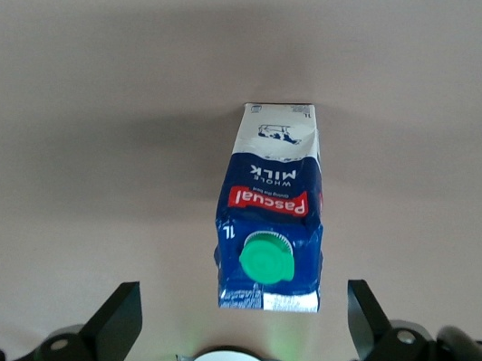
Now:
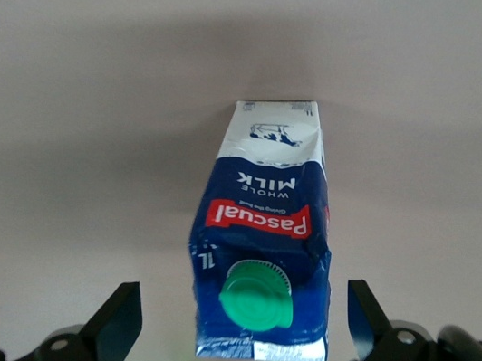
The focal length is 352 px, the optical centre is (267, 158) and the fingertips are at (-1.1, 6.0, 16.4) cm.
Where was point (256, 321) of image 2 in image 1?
[266, 276]
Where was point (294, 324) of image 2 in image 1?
[294, 279]
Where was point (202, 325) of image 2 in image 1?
[224, 281]
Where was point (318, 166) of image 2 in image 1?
[314, 160]
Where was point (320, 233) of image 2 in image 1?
[314, 212]
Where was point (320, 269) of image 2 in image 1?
[314, 238]
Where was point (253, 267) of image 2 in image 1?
[264, 237]
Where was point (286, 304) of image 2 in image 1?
[289, 264]
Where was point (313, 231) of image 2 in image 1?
[309, 211]
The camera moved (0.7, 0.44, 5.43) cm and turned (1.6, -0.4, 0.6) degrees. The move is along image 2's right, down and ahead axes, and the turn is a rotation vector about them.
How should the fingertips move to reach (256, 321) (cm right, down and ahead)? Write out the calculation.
Match in image 1: (266, 276)
Lens distortion: small
Without the rotation = (266, 276) rotated by (-1.6, 0.4, -0.6) degrees = (270, 287)
Shift in y = 287 - 321 = -34 px
Pixels from centre = 287 - 158 = 129 px
Depth = (focal length * move down - pixels from centre * move ahead) / shift = (352 * 0.44 - 129 * 5.43) / (-34) = (154.88 - 700.47) / (-34) = -545.59 / (-34) = 16.0 cm
Right of the camera = (x - centre x) * depth / focal length = (256 - 267) * 16.0 / 352 = -0.5 cm
Down from the camera = (y - centre y) * depth / focal length = (321 - 158) * 16.0 / 352 = 7.4 cm
Offset = (right, down, depth) - fingertips = (-0.5, 7.4, 16.0) - (-1.1, 6.0, 16.4) = (0.6, 1.4, -0.4) cm
Between the fingers? maybe
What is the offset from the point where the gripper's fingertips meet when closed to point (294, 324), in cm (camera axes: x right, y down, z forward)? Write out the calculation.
Match in image 1: (294, 279)
Lens distortion: small
Without the rotation = (294, 279) rotated by (-1.6, 0.4, -0.6) degrees = (298, 290)
Shift in y = 290 - 324 = -34 px
Pixels from centre = 290 - 158 = 132 px
Depth = (focal length * move down - pixels from centre * move ahead) / shift = (352 * 0.44 - 132 * 5.43) / (-34) = (154.88 - 716.76) / (-34) = -561.88 / (-34) = 16.5 cm
Right of the camera = (x - centre x) * depth / focal length = (294 - 267) * 16.5 / 352 = 1.3 cm
Down from the camera = (y - centre y) * depth / focal length = (324 - 158) * 16.5 / 352 = 7.8 cm
Offset = (right, down, depth) - fingertips = (1.3, 7.8, 16.5) - (-1.1, 6.0, 16.4) = (2.4, 1.8, 0.1) cm
Between the fingers? no
